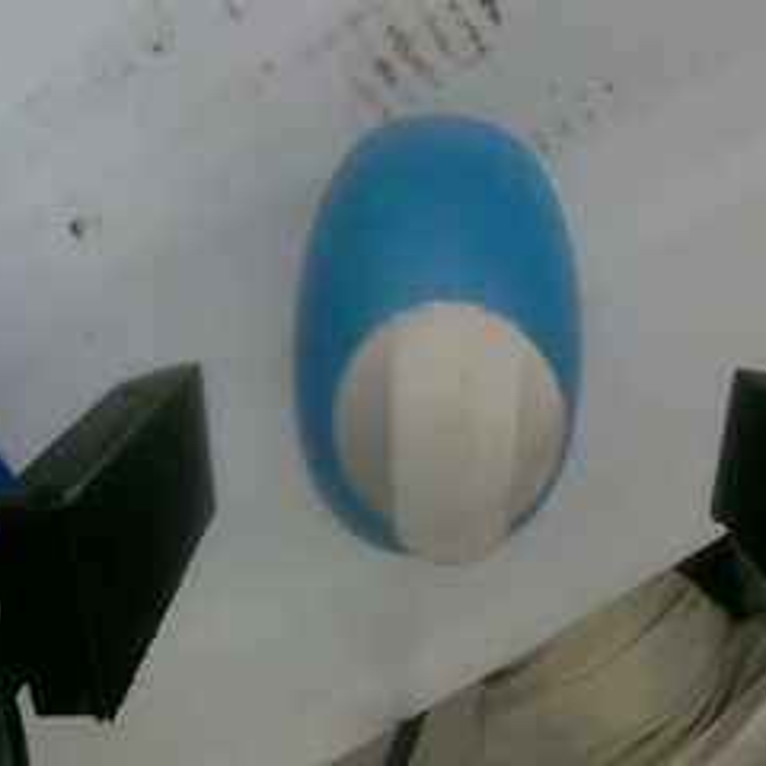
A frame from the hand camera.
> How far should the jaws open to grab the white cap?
approx. 3.2 cm
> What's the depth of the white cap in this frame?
approx. 9.1 cm
